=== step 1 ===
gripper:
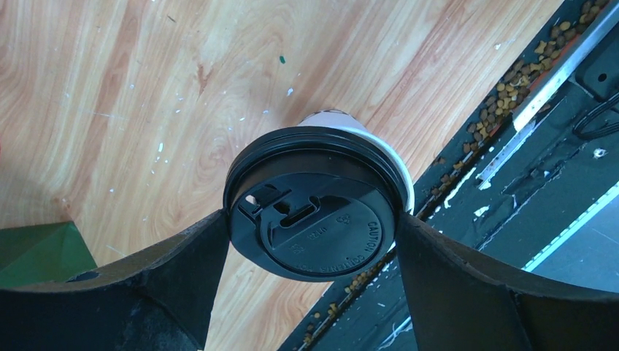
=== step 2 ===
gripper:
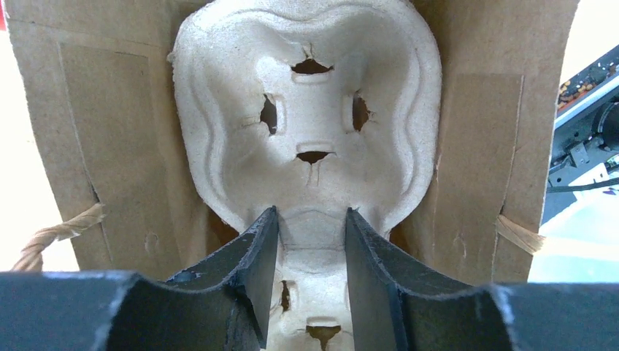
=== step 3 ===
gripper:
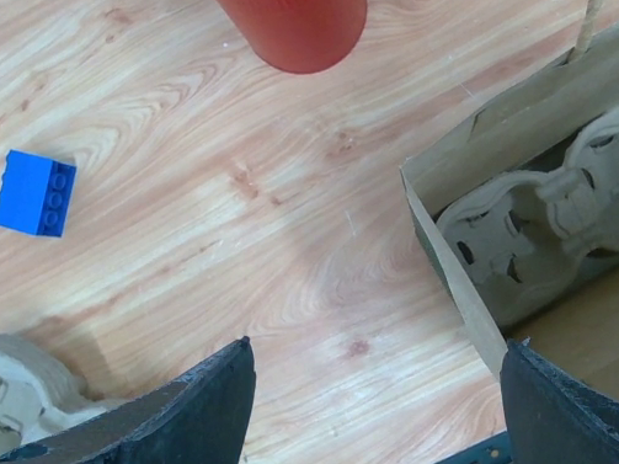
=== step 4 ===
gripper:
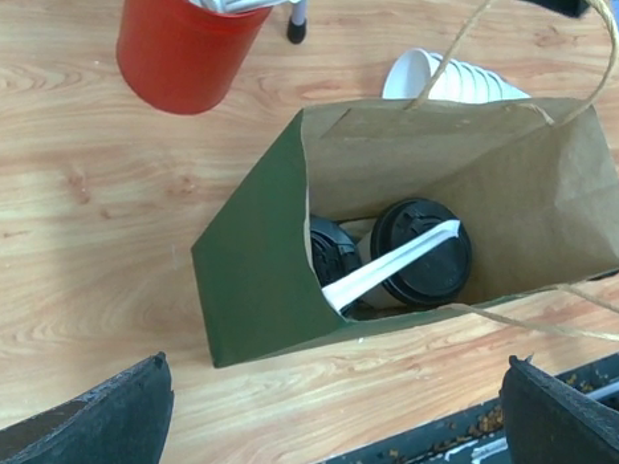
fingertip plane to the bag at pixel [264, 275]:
15.2 cm.
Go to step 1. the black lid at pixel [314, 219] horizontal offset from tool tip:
Right by 0.1 cm.
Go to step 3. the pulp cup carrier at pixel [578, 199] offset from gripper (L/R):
Right by 14.2 cm.
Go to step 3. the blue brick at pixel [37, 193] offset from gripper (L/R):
Left by 28.3 cm.
